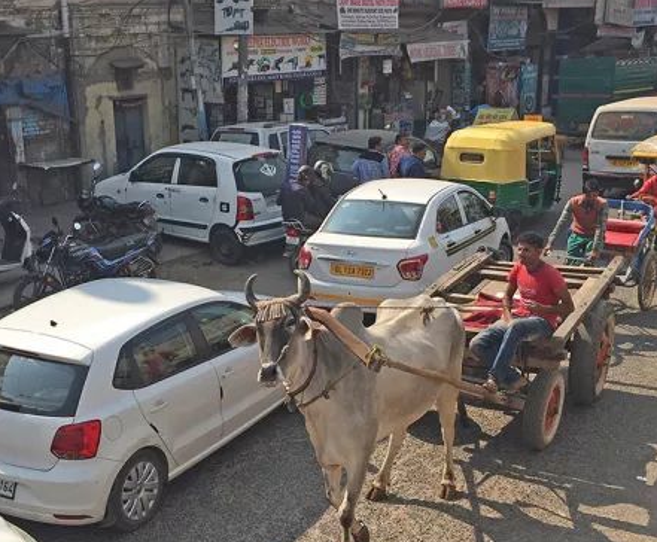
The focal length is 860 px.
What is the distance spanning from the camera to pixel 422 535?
6.29m

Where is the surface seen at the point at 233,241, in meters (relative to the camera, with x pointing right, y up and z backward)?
(-1.53, 0.47, -13.85)

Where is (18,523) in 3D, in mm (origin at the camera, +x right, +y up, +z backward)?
(-2369, -1930, -6609)

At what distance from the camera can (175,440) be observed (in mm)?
6654

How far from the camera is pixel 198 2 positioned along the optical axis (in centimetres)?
2067

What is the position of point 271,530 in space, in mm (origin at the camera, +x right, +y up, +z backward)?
(-417, -1913, -6374)

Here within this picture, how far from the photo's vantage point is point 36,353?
6.22 metres

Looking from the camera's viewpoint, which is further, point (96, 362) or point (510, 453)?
point (510, 453)

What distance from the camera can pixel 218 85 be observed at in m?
20.5

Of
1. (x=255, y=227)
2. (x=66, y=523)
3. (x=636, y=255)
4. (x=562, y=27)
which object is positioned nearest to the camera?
(x=66, y=523)

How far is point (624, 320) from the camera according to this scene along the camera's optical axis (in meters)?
11.0

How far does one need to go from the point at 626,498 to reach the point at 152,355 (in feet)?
12.6

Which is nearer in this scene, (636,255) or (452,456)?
(452,456)

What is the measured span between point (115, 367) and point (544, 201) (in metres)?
11.7

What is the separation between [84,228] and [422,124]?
17627mm

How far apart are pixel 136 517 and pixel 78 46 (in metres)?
14.2

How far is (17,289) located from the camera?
11379 millimetres

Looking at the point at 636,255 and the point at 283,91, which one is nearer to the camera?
the point at 636,255

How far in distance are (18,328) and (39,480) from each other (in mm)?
1224

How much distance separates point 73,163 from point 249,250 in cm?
506

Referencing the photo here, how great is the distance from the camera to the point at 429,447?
769 cm

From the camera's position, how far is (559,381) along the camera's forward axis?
24.3 feet

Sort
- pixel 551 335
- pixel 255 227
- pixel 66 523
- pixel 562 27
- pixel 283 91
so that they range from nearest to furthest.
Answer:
pixel 66 523, pixel 551 335, pixel 255 227, pixel 283 91, pixel 562 27
